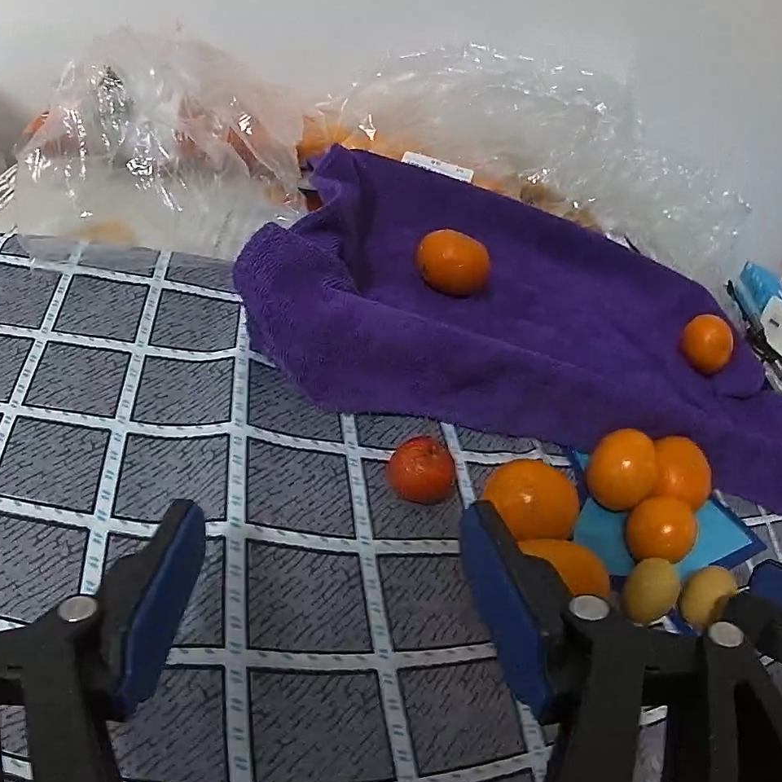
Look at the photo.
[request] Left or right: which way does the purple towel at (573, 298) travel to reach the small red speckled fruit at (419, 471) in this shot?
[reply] left
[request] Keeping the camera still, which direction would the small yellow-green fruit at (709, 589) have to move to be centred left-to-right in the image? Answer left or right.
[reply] left
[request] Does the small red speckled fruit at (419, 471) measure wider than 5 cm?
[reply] No.
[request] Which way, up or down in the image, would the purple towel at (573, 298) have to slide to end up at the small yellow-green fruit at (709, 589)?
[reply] down
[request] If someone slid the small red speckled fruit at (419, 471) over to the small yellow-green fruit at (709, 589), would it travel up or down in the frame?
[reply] down
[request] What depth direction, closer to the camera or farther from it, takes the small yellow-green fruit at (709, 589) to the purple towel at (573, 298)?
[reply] farther
